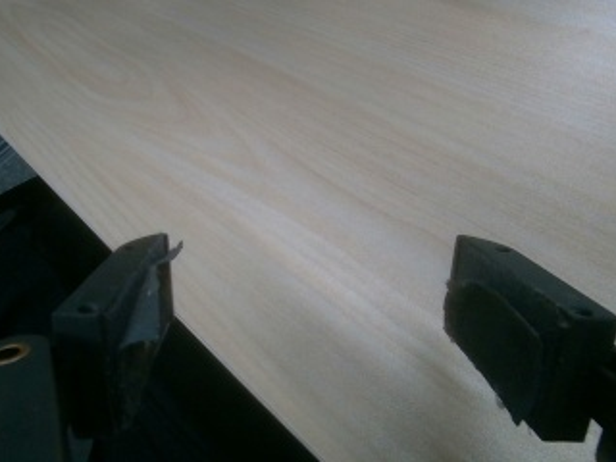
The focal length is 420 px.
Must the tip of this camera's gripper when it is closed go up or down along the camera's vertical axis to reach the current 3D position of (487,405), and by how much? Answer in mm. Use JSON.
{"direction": "down", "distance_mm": 40}

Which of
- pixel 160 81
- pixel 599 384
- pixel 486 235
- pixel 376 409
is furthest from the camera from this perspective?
pixel 160 81

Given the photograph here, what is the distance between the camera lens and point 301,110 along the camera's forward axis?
7.10 inches

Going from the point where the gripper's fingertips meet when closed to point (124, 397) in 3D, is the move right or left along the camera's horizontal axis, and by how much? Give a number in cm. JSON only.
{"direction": "left", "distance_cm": 2.9}

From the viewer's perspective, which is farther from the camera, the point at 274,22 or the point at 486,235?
the point at 274,22

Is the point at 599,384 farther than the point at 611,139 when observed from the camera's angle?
No

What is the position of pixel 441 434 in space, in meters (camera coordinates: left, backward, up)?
(-0.035, -0.114, -0.054)

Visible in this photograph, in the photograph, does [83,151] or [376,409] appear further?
[83,151]

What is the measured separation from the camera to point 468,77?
17.7 centimetres

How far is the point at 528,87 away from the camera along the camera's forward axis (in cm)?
17.0

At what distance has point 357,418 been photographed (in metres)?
0.118

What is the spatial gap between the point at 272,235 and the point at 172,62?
12.2cm

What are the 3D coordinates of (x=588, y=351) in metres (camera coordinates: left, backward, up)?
(-0.041, -0.065, -0.018)

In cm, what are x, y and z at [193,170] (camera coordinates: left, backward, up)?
(4.8, -17.2, 2.5)

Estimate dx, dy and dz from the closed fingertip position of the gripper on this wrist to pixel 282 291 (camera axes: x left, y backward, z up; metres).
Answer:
(0.008, -0.027, -0.014)

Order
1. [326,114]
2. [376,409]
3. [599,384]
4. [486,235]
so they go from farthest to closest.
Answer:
[326,114], [486,235], [376,409], [599,384]

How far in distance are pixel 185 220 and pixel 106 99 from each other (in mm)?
95

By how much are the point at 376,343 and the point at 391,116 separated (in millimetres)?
92

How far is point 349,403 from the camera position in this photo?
0.121m

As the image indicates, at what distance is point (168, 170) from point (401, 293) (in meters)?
0.107

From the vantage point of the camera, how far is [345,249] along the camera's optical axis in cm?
14.5

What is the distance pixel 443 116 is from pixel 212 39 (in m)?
0.126

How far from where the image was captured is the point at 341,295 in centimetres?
13.7

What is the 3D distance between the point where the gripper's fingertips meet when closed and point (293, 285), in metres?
0.031

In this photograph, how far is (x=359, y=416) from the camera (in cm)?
11.9

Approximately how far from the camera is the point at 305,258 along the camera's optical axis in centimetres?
14.5

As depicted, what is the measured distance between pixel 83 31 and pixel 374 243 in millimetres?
221
